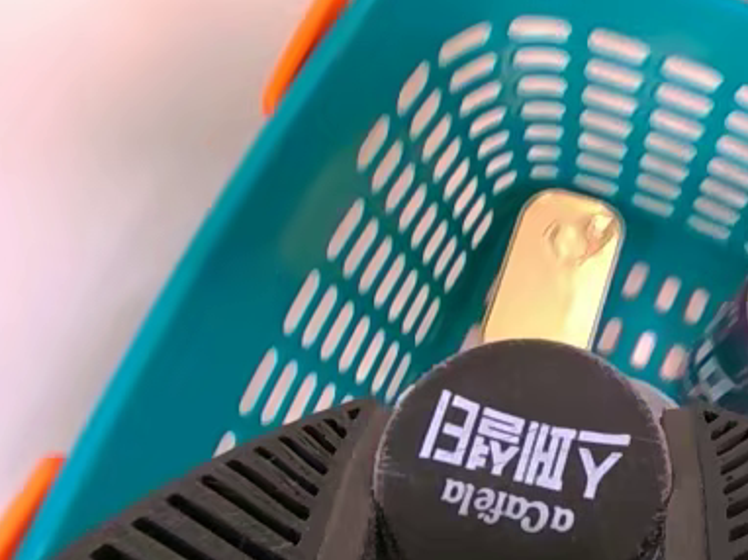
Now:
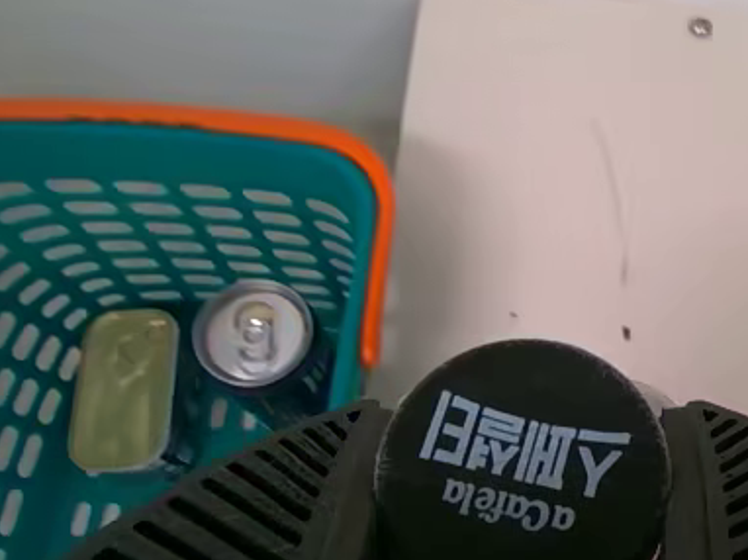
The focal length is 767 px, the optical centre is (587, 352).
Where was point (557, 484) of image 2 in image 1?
moved
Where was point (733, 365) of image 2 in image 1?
out of view
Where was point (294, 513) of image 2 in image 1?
on the gripper
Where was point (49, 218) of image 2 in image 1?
[561, 70]
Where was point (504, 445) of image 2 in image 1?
moved
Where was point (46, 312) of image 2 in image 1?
[489, 167]
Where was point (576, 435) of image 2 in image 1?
moved
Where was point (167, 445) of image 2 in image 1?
hidden
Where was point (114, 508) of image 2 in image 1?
hidden
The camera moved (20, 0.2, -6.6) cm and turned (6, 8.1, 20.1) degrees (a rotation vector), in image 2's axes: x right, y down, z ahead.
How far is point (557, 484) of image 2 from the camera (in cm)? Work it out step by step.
Same point in image 1: it moved, so can't triangulate
Depth ~ 10.1 cm
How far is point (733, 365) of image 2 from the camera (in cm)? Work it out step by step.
Same point in image 1: out of view, so can't triangulate
Depth ~ 39.5 cm
